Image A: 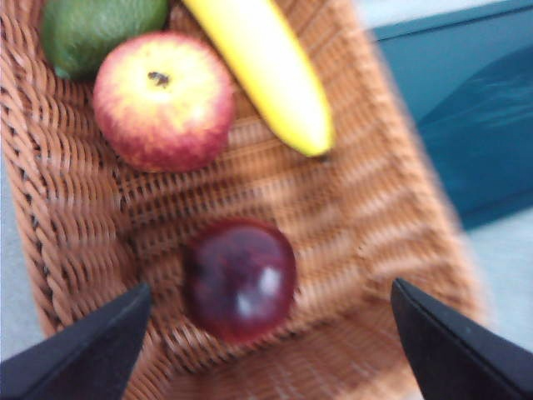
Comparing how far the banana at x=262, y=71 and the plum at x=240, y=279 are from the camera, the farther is the banana.
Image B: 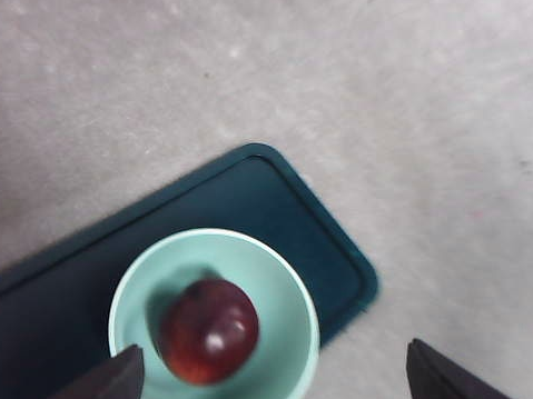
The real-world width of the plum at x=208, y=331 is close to 64 millimeters.
